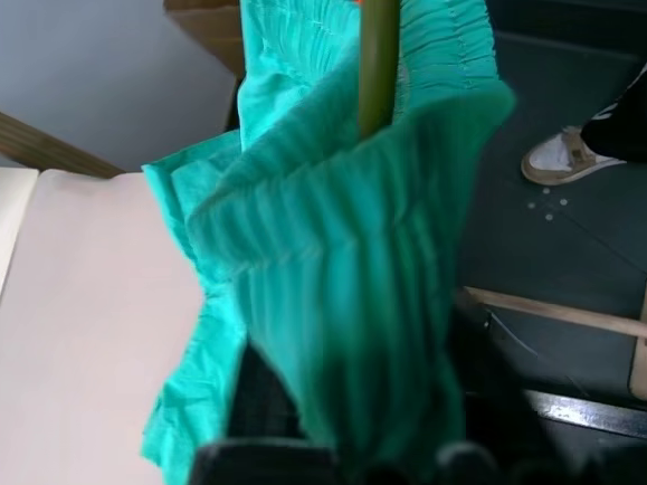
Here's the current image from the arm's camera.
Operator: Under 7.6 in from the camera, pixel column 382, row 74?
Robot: Yes.
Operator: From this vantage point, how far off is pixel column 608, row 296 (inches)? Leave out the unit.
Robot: 36.1
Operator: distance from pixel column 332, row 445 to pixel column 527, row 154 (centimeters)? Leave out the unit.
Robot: 115.4
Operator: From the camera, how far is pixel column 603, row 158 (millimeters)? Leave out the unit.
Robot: 974
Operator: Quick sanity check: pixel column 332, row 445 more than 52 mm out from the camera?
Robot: Yes.
